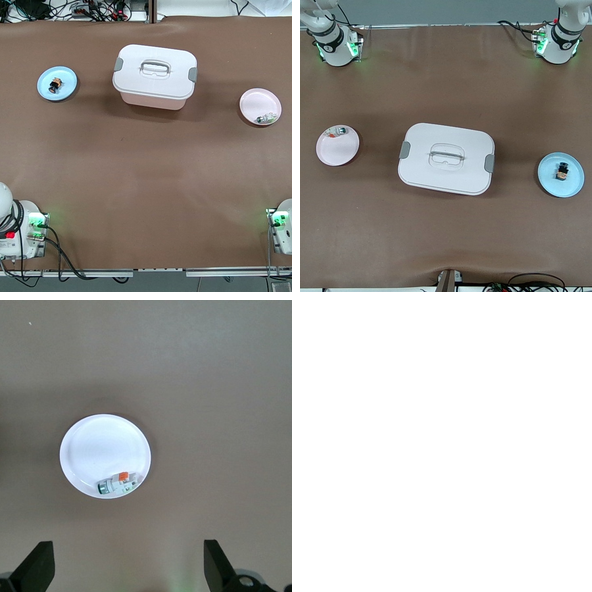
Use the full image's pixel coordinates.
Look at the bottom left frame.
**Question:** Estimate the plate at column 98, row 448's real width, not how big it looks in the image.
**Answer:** 18.5 cm

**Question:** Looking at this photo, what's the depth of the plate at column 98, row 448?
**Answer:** 52.5 cm

